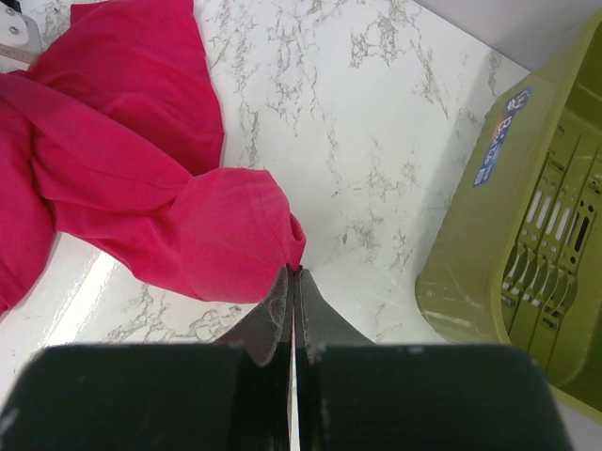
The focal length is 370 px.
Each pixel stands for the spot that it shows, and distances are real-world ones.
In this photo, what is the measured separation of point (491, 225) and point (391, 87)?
0.24 metres

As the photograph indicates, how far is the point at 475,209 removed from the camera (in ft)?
1.21

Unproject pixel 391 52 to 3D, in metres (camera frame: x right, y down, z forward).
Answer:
(0.123, -0.232, 0.487)

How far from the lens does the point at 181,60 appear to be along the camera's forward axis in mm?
427

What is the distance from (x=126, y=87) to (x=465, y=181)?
405 mm

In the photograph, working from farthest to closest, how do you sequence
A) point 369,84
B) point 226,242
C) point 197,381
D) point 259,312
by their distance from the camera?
point 369,84 > point 226,242 > point 259,312 > point 197,381

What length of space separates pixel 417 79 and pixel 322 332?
48.4cm

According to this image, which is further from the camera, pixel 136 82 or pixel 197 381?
pixel 136 82

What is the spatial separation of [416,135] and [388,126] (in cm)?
4.0

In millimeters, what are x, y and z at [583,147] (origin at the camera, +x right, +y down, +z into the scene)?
(383, -107, 490)

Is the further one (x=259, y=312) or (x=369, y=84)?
(x=369, y=84)

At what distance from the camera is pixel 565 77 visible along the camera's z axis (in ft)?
1.05

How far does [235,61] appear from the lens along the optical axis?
450 millimetres

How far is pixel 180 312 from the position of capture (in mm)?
401

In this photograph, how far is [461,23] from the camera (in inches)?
19.79

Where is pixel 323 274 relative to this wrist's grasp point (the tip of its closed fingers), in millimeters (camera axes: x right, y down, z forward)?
(30, 36, 282)

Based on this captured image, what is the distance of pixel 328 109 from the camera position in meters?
0.46

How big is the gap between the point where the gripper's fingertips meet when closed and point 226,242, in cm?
5.6

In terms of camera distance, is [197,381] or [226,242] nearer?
[197,381]

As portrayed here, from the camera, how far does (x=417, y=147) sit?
18.64 inches

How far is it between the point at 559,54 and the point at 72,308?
0.56 m

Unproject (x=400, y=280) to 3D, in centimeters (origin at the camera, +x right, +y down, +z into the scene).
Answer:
(12.2, 6.6, 44.5)

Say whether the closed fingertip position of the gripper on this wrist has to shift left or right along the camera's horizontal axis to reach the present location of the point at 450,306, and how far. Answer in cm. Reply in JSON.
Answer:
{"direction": "right", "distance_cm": 14.8}

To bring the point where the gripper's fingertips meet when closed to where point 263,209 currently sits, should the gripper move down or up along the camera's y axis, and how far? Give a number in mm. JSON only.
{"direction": "up", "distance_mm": 29}

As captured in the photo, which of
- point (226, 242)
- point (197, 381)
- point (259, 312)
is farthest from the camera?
point (226, 242)

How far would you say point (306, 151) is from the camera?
0.45 meters

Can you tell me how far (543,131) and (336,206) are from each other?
8.63 inches
